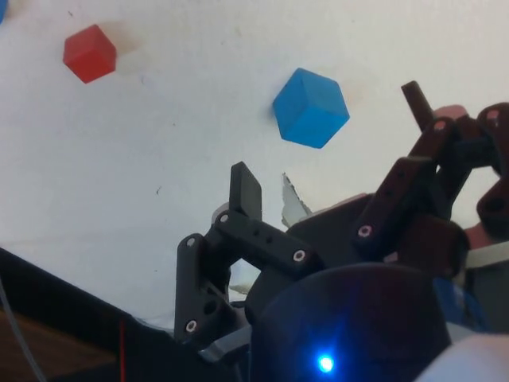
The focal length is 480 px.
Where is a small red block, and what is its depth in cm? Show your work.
Position in the image: (90, 53)
Edges: (67, 66), (112, 43)
Size in the image = √((112 - 67)² + (66 - 43)²) = 51 px
True size ≈ 4.3 cm
Depth = focal length · true size / size in the image = 480 · 4.3 / 51 = 40.5 cm
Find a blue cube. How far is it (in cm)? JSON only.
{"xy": [310, 108], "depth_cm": 44.0}
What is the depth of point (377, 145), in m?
0.58
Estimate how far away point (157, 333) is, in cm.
118.4
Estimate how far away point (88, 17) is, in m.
0.39
